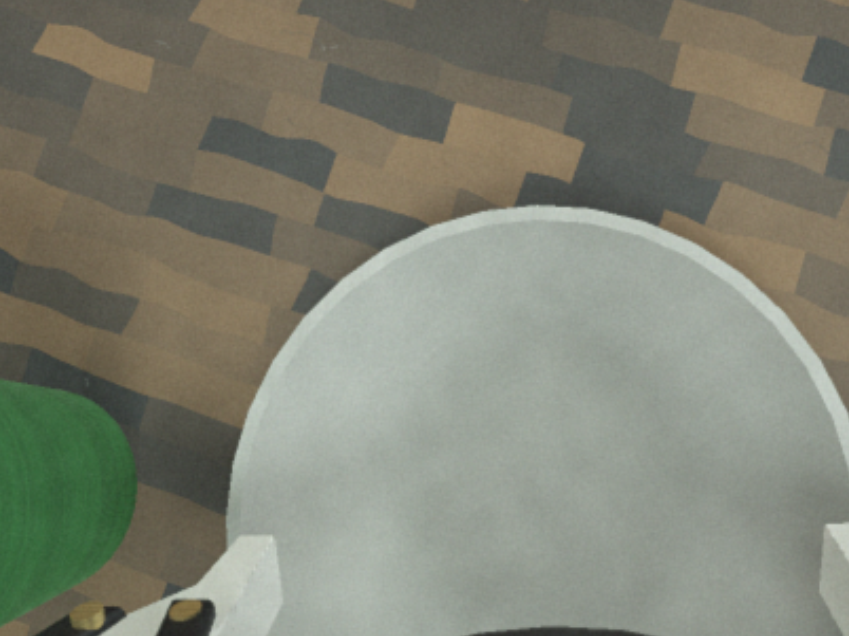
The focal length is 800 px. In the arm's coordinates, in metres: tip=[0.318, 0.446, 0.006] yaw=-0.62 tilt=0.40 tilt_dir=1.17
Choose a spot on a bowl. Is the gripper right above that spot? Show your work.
Bowl: at (548, 453)
Going straight down, the gripper lands at: (561, 535)
Offset right in the image ≈ -0.002 m
Offset up in the image ≈ 0.018 m
Image right, in the arm's axes = (cos(yaw), sin(yaw)) = (cos(-0.62), sin(-0.62)) = (0.814, -0.581)
Image up, in the arm's axes = (-sin(yaw), cos(yaw)) = (0.581, 0.814)
Move = offset right * image right + offset up * image up = -0.002 * (0.814, -0.581) + 0.018 * (0.581, 0.814) = (0.009, 0.016) m
Target = tip + move = (0.318, 0.446) + (0.009, 0.016) = (0.327, 0.462) m
Length of the move = sqrt(0.009^2 + 0.016^2) = 0.018 m
Lined up (within 0.02 m)? 0.018 < 0.02, so yes
